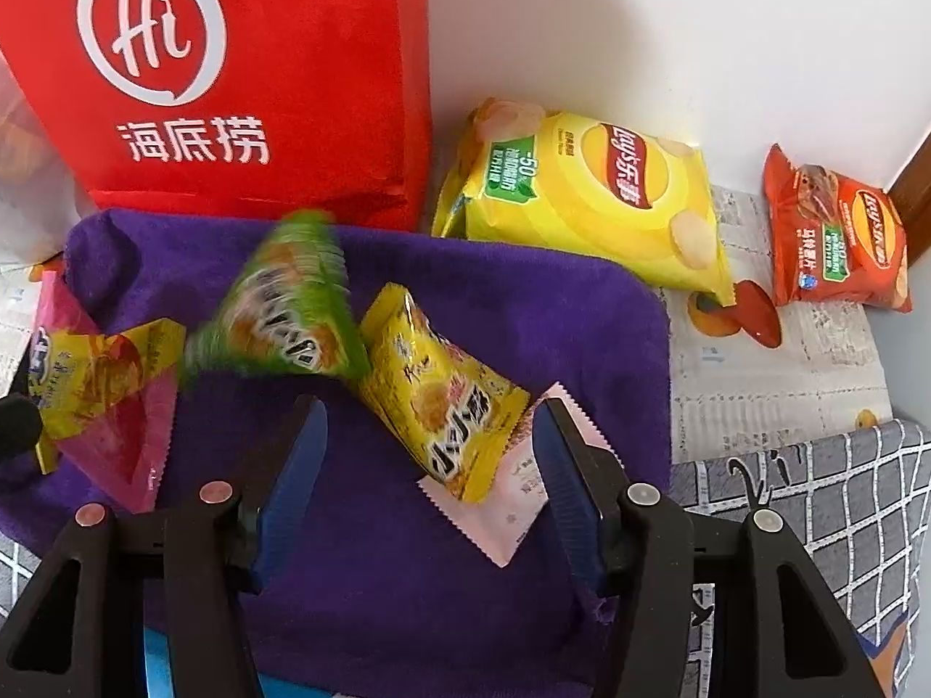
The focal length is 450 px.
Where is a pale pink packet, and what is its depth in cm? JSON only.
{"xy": [495, 523], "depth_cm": 16.3}
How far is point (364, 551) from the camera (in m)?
0.169
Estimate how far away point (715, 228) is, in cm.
23.5
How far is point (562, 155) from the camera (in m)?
0.237
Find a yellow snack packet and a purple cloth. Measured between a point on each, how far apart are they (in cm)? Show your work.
Yellow snack packet: pixel (450, 408), depth: about 16.6 cm
Purple cloth: pixel (386, 605), depth: about 15.5 cm
Offset across the image: about 9.2 cm
Depth offset = 16.6 - 15.5 = 1.1 cm
Total distance = sqrt(offset across the image^2 + depth offset^2) = sqrt(9.2^2 + 1.1^2) = 9.3 cm
